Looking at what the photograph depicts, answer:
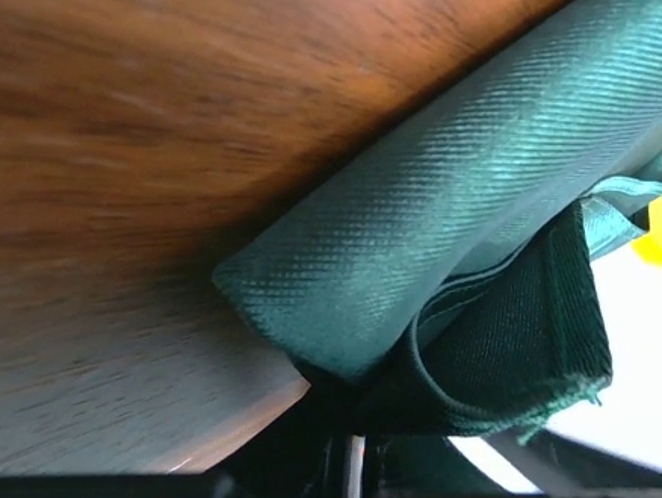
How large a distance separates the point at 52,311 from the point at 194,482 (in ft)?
0.079

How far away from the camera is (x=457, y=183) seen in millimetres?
59

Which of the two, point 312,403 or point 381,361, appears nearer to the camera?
point 381,361

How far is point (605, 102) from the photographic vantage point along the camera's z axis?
0.061 metres

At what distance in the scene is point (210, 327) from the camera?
7.8cm

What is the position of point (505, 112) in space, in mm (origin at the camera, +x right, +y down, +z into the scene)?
(18, -14, 58)

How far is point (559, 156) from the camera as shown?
0.063 metres

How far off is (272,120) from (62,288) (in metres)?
0.021

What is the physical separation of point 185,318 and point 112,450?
0.037 m

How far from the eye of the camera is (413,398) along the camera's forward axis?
0.279 feet

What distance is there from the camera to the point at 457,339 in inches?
4.03

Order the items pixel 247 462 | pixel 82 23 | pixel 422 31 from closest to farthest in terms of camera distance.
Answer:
pixel 82 23 → pixel 422 31 → pixel 247 462

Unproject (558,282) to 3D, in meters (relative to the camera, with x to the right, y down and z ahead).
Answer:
(0.040, 0.006, 0.100)

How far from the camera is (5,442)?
6.6 cm

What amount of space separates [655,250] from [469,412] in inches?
15.45

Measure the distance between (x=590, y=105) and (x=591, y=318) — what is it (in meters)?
0.042

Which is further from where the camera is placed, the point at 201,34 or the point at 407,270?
the point at 407,270

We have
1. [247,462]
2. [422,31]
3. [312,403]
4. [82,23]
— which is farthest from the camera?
[312,403]

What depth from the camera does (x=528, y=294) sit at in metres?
0.101

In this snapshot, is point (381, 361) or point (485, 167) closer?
point (485, 167)

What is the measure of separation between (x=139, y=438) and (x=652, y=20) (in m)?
0.093

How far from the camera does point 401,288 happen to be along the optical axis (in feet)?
0.214

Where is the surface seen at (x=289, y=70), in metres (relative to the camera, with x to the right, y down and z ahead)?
(-0.003, -0.013, 0.044)
